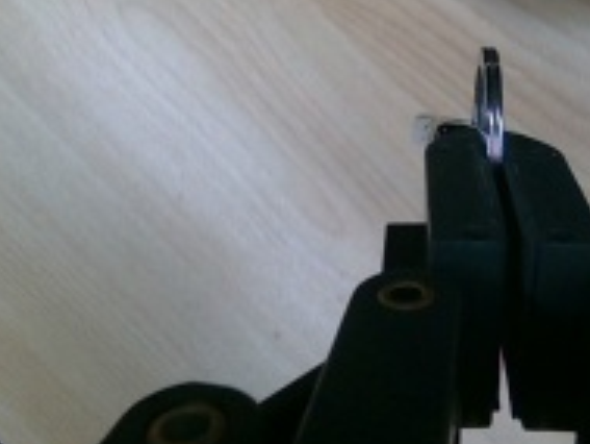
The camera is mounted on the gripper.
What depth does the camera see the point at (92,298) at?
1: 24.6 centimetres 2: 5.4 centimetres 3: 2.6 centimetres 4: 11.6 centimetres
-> 1: 24.6 centimetres
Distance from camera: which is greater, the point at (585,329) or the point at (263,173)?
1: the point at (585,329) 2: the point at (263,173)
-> 2: the point at (263,173)
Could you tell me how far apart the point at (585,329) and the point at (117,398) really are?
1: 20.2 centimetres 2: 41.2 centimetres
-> 1: 20.2 centimetres
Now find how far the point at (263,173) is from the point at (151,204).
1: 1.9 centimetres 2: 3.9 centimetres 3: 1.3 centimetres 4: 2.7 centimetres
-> 2: 3.9 centimetres
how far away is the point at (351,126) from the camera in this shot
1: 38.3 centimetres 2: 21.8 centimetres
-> 2: 21.8 centimetres
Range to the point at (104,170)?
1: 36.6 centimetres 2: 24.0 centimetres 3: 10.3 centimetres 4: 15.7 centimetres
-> 2: 24.0 centimetres
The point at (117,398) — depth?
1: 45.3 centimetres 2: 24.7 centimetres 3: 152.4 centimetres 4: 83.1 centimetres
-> 2: 24.7 centimetres
